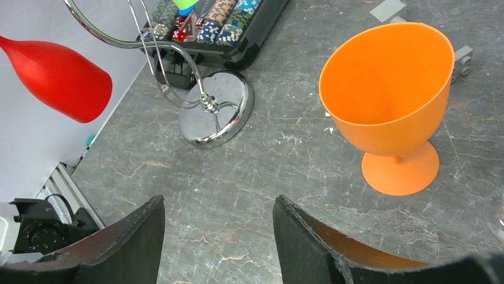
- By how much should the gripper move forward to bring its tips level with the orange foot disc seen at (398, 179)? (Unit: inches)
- About 4.3 inches.
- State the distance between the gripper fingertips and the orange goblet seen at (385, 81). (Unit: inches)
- About 7.5 inches.
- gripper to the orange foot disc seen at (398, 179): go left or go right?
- Right.
